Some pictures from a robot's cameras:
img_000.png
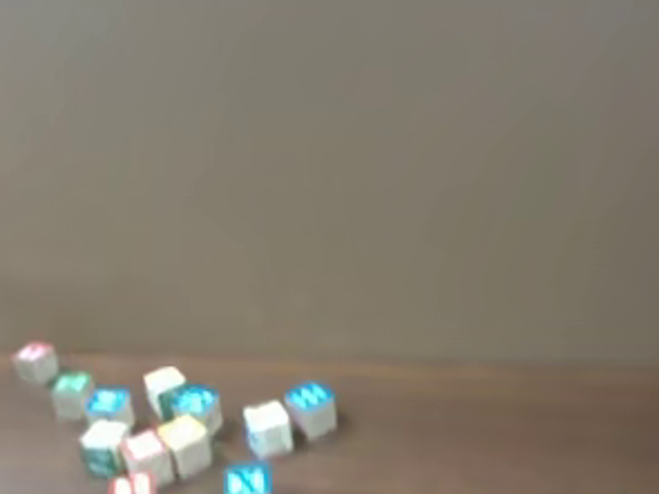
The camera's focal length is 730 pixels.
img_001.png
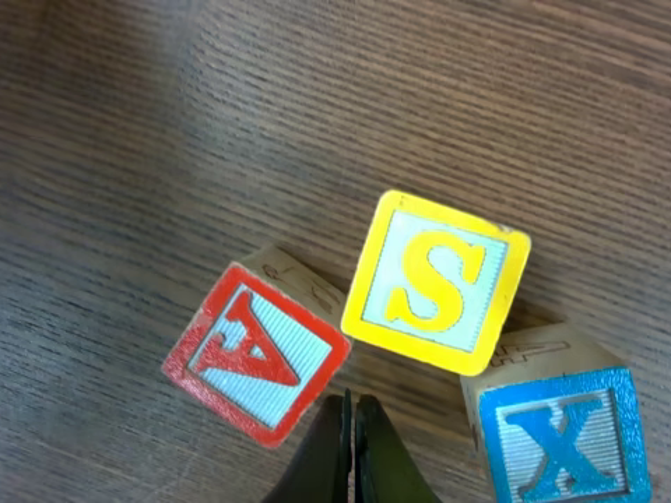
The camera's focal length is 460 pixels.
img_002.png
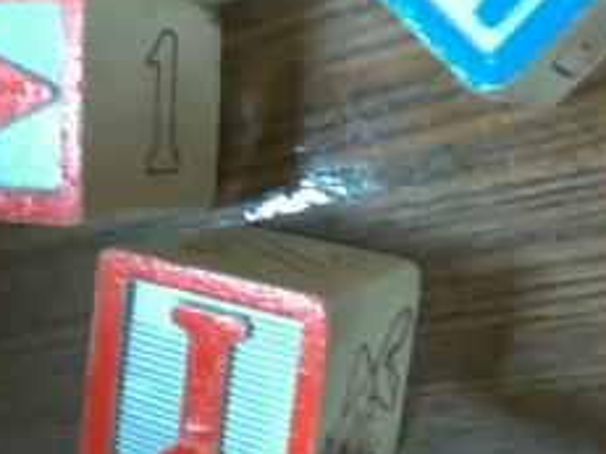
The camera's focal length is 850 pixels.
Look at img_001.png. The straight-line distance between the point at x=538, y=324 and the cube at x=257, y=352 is 0.071 m.
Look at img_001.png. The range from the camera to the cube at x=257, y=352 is 0.091 m.
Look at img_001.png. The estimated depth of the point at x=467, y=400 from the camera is 0.106 m.
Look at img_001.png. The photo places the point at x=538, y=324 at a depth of 0.113 m.
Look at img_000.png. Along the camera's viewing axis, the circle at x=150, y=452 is 0.531 m out.
